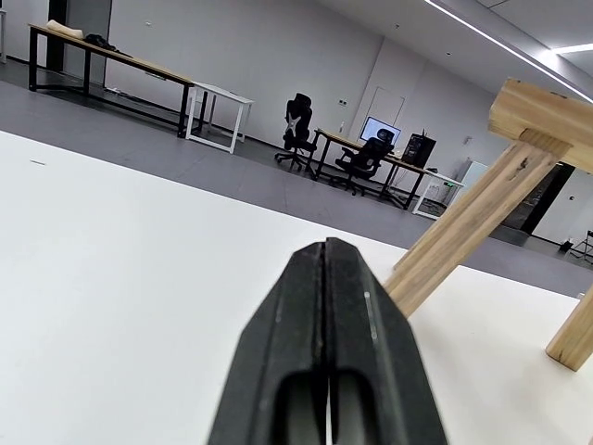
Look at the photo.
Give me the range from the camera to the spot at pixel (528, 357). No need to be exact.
About 37 cm
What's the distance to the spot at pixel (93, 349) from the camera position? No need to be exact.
About 17 cm
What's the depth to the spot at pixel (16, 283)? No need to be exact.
About 19 cm
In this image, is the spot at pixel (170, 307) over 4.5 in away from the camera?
Yep
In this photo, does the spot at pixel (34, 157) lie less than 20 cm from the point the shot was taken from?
Nope
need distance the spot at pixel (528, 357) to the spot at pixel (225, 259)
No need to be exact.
About 41 cm
